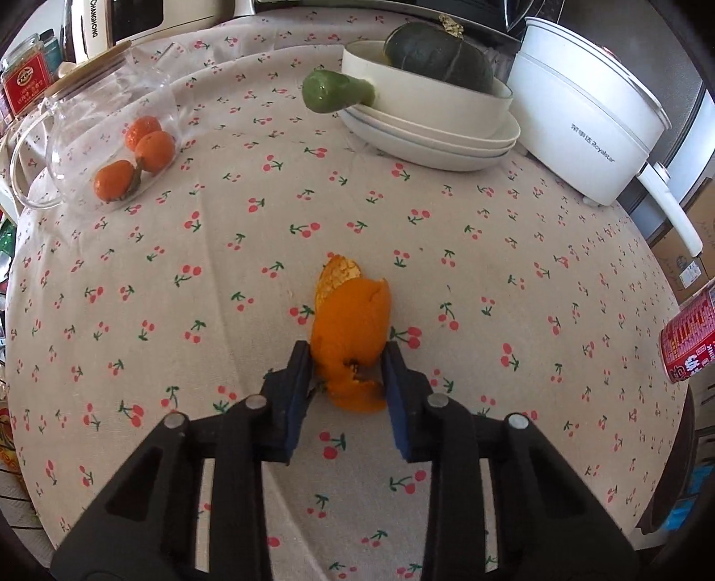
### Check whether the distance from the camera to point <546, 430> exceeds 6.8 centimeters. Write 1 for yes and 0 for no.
1

